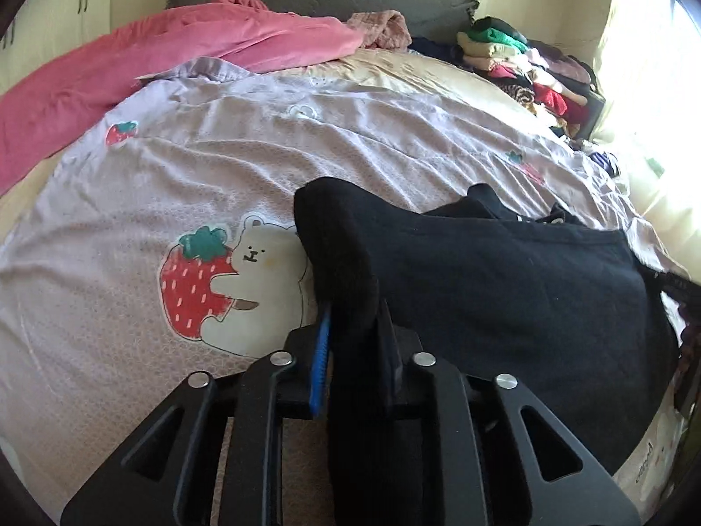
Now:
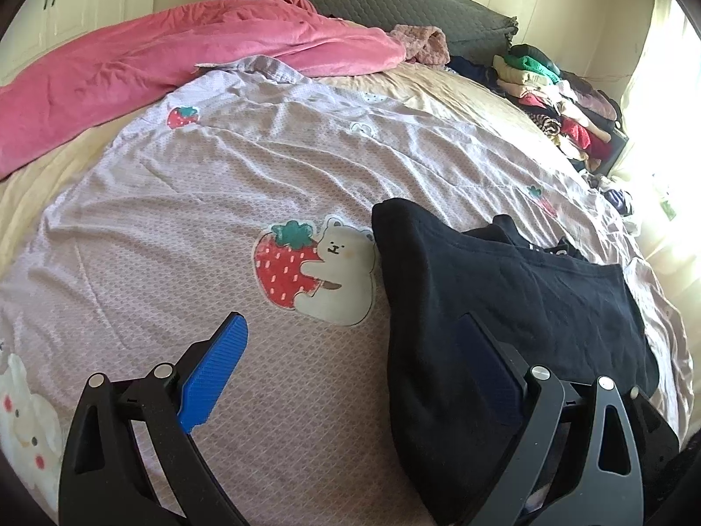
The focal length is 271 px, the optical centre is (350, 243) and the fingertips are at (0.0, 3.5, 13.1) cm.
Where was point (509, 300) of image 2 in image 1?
[492, 294]
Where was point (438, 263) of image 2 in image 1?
[386, 260]
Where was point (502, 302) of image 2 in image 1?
[484, 299]
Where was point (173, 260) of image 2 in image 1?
[85, 291]
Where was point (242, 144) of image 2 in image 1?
[167, 149]
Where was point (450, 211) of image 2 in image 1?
[411, 188]
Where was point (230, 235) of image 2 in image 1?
[138, 254]
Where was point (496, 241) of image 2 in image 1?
[473, 217]
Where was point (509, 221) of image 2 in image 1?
[488, 191]
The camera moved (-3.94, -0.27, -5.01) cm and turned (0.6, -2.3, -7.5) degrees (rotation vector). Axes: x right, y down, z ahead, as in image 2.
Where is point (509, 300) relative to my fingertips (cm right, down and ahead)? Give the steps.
In image 1: (492, 294)
Lens distortion: large, but it mostly cancels out here
Without the rotation = (492, 294) rotated by (-0.6, 2.3, 7.5) degrees = (498, 317)
Shift in y = 317 - 300 = 17 px
Pixels from centre = 317 - 243 = 74 px
Depth = (focal length * move down - pixels from centre * move ahead) / shift = (271 * (-0.27) - 74 * (-5.01)) / 17 = (-73.17 - (-370.74)) / 17 = 297.57 / 17 = 17.5 cm
Right of the camera: about 11.9 cm
Down from the camera: about 4.3 cm
Offset = (right, down, depth) - fingertips = (11.9, 4.3, 17.5) - (0.0, 3.5, 13.1) = (11.9, 0.8, 4.4) cm
Between the fingers? no
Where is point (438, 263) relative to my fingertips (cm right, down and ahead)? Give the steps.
In image 1: (386, 260)
Lens distortion: too large to triangulate
Estimated depth: about 19.2 cm
Right of the camera: about 6.5 cm
Down from the camera: about 1.4 cm
Offset = (right, down, depth) - fingertips = (6.5, 1.4, 19.2) - (0.0, 3.5, 13.1) = (6.5, -2.1, 6.1) cm
Between the fingers? no
